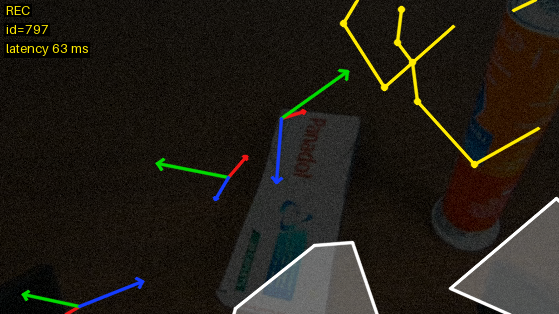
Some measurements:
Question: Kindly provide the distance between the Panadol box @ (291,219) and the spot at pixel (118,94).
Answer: 202 millimeters

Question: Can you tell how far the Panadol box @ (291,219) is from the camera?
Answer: 223 millimeters

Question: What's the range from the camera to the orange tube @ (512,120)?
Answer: 162 millimeters

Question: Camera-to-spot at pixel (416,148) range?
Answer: 281 millimeters

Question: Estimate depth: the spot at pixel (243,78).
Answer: 344 millimeters

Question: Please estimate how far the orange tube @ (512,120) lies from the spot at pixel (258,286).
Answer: 130 millimeters

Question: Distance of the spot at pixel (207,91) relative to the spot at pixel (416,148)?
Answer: 162 millimeters

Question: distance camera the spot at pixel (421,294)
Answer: 222 millimeters

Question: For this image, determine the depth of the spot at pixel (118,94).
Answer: 349 millimeters

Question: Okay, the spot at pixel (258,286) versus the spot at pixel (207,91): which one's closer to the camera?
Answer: the spot at pixel (258,286)

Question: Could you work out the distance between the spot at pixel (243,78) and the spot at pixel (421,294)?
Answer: 205 millimeters

